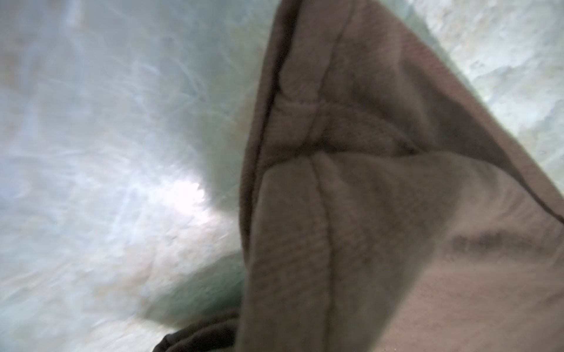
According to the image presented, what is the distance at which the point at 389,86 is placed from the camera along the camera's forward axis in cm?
7.6

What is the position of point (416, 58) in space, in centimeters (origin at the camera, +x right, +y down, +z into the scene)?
(5.3, -4.4, 7.5)

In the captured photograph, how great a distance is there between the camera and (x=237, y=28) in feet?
0.21

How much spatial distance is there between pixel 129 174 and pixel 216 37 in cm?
6.1

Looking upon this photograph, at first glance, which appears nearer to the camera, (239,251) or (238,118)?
(238,118)

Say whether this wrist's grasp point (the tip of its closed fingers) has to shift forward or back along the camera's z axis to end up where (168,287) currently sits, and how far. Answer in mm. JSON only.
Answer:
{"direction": "forward", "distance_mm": 21}

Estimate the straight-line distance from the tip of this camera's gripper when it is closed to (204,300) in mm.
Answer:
58

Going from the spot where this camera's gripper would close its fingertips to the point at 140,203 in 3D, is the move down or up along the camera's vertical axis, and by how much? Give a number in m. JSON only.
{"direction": "up", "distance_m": 0.041}

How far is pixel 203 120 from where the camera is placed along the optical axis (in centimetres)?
7.5

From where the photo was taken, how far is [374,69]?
0.238 feet

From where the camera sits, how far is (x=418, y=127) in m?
0.08

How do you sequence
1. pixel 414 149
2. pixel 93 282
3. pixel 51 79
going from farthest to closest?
pixel 93 282 > pixel 414 149 > pixel 51 79

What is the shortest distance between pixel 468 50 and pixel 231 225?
0.12 metres

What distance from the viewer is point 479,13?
7.2 cm

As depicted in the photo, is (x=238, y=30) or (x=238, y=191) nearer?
(x=238, y=30)

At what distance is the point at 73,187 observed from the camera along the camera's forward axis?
0.263ft

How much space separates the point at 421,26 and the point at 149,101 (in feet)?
0.33

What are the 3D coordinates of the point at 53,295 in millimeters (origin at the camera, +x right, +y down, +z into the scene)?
(-120, 57, 105)

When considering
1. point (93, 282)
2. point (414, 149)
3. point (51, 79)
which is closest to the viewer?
point (51, 79)

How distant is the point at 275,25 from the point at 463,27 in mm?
71

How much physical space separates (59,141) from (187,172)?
0.144 ft

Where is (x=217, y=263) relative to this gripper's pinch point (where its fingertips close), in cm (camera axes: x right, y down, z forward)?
(-3.3, -0.7, 1.8)

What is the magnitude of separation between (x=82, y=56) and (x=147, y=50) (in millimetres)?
19

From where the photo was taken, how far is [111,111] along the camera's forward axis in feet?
0.23

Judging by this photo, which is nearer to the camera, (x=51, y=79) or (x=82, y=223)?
(x=51, y=79)

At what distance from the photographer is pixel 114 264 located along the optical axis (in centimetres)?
10.1

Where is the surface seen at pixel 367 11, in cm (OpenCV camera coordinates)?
(3.0, -5.2, 6.5)
